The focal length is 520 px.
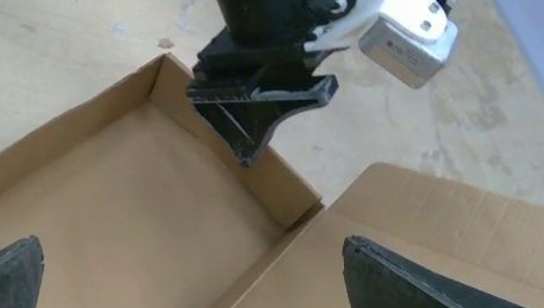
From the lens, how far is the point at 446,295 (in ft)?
0.334

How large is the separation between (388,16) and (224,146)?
232 mm

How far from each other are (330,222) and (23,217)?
0.239m

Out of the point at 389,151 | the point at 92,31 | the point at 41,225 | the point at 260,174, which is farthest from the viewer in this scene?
the point at 389,151

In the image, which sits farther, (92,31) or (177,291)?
(92,31)

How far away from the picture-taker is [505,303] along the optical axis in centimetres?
10.1

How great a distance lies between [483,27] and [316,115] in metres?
0.322

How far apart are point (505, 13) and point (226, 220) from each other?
542 mm

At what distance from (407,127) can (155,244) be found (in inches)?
12.14

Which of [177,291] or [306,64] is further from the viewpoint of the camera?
[177,291]

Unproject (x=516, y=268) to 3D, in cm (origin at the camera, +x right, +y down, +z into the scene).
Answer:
(15.0, 7.1, 34.4)

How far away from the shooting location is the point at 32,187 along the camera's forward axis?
399mm

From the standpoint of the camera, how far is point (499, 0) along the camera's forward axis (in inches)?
30.59

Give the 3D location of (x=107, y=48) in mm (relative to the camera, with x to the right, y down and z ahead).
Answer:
(-163, -105, 494)

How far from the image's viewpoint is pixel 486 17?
29.15 inches

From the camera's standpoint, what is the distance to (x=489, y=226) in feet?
1.206

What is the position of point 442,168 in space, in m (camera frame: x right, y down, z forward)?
(0.174, 0.015, 0.567)

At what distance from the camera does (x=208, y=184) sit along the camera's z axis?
0.459 m

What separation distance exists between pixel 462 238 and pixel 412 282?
0.279m

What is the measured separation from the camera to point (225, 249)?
0.433 m

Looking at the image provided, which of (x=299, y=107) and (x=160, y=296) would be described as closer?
(x=299, y=107)

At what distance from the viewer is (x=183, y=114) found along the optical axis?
1.539 feet

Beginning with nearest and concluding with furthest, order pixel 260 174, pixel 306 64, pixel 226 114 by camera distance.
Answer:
1. pixel 306 64
2. pixel 226 114
3. pixel 260 174
